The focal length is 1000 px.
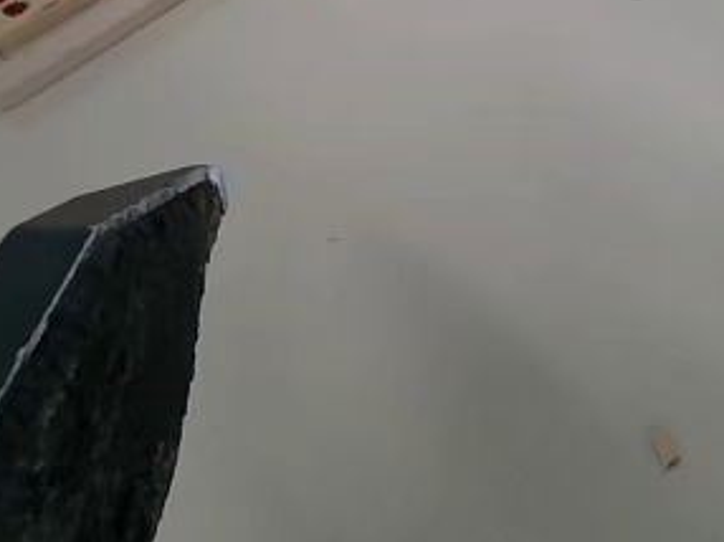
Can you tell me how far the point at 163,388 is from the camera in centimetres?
8.8

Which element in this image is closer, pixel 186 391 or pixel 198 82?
pixel 186 391

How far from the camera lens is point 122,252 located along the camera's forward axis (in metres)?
0.079

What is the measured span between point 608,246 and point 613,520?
1.91 inches

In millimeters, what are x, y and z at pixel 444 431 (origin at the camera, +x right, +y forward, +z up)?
(12, 148, -23)

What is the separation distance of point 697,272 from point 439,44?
77mm

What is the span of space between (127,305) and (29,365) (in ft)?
0.048

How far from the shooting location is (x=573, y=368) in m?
0.153

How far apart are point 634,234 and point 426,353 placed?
0.043 meters

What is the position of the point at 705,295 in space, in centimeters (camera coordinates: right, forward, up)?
(5.6, 15.8, -0.4)

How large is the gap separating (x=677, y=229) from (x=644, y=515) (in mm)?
53

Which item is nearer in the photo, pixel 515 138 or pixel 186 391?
pixel 186 391

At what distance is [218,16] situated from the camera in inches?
8.51

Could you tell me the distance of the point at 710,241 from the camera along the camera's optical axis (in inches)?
6.49

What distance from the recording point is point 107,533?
0.252ft

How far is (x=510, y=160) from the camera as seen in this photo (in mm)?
181

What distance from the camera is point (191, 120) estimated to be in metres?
0.196

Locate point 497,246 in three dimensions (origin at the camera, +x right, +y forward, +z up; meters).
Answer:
(0.023, 0.169, 0.004)

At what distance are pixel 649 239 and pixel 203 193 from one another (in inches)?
3.73

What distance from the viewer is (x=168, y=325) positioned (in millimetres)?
89
